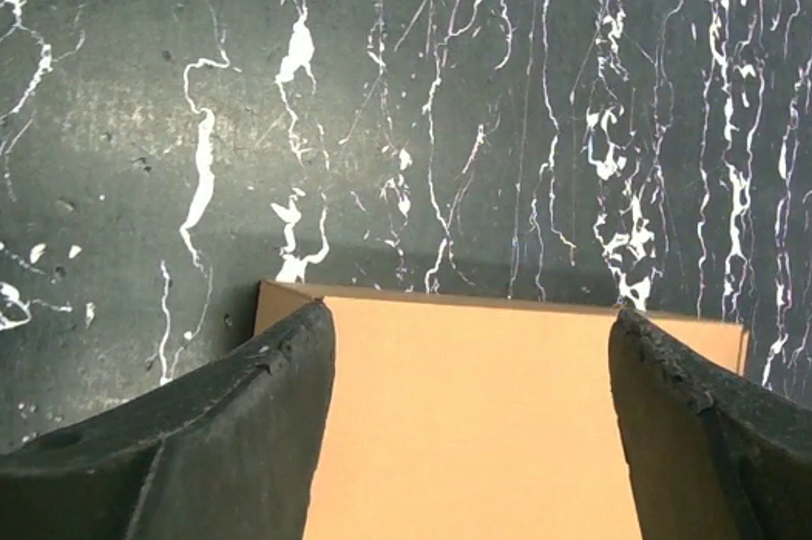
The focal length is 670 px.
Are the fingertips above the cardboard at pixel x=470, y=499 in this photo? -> yes
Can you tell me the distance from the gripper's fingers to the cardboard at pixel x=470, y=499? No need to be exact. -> 0.16 m
